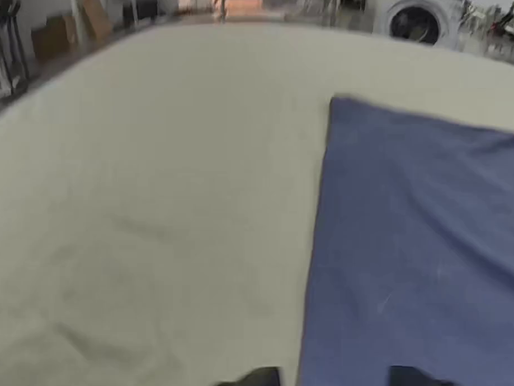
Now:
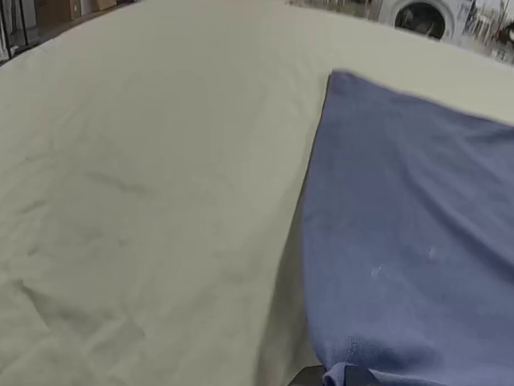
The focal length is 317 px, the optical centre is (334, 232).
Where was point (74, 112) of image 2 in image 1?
[88, 155]
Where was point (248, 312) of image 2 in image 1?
[274, 341]
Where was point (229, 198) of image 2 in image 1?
[247, 235]
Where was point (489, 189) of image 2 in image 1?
[492, 200]
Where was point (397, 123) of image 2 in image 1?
[400, 143]
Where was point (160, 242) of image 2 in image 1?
[188, 282]
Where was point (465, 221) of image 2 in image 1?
[469, 236]
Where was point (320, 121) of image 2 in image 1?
[325, 149]
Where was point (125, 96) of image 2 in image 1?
[136, 136]
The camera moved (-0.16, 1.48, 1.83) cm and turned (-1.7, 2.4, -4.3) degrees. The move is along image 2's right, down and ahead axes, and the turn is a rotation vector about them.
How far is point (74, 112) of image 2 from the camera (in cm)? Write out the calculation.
In image 1: (88, 155)
Lens distortion: too large to triangulate
Estimated depth ≈ 27.5 cm
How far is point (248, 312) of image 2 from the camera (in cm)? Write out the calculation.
In image 1: (274, 341)
Lens distortion: too large to triangulate
Estimated depth ≈ 17.7 cm
